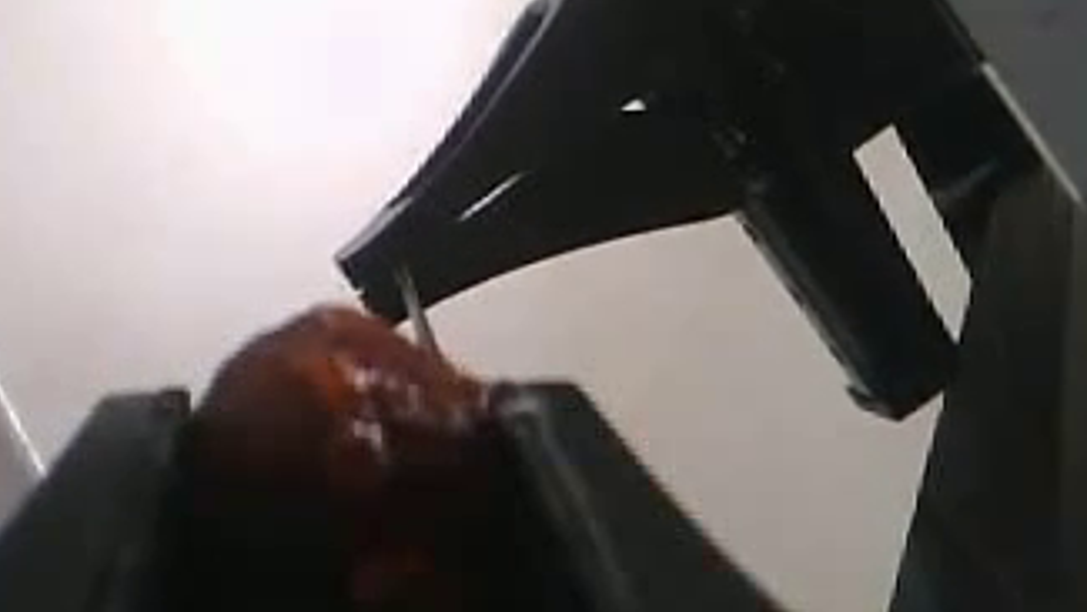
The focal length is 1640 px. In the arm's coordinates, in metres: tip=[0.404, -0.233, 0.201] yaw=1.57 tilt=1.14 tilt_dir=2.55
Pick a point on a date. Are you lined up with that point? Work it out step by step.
Date: pixel (346, 560)
Going straight down, the gripper lands at: (345, 507)
Offset right in the picture ≈ -0.009 m
Offset up in the picture ≈ -0.006 m
Picture right, in the arm's axes = (cos(yaw), sin(yaw)) = (cos(1.57), sin(1.57)) = (0.001, 1.000)
Picture up, in the arm's axes = (-sin(yaw), cos(yaw)) = (-1.000, 0.001)
Move = offset right * picture right + offset up * picture up = -0.009 * (0.001, 1.000) + (-0.006) * (-1.000, 0.001) = (0.006, -0.009) m
Goal = tip + move = (0.404, -0.233) + (0.006, -0.009) = (0.410, -0.242) m
Distance to move = sqrt(0.006^2 + (-0.009)^2) = 0.011 m
Lined up (within 0.02 m)? 0.011 < 0.02, so yes
